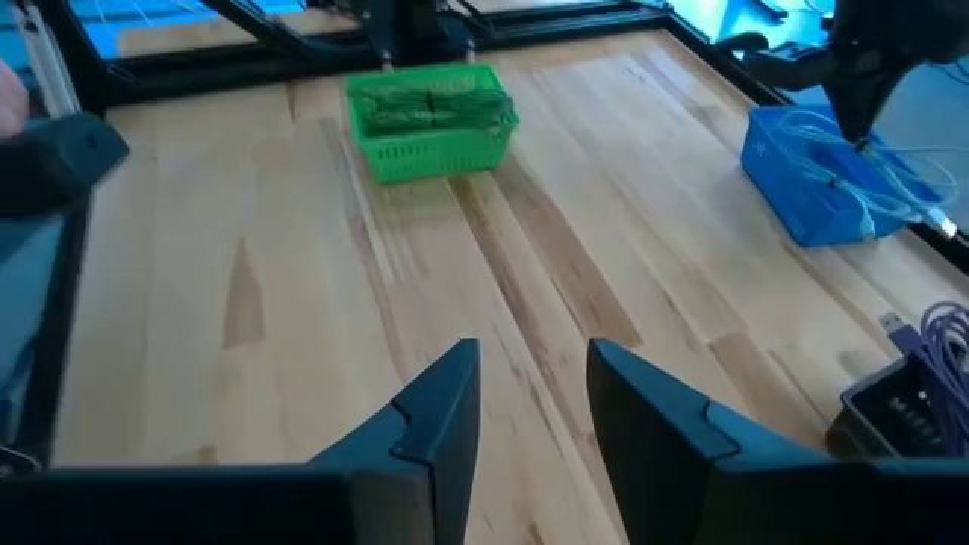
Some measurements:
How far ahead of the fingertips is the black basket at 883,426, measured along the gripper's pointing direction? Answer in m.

0.152

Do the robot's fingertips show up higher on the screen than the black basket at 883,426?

yes

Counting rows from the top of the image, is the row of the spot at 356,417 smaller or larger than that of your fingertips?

larger

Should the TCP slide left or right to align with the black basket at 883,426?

right

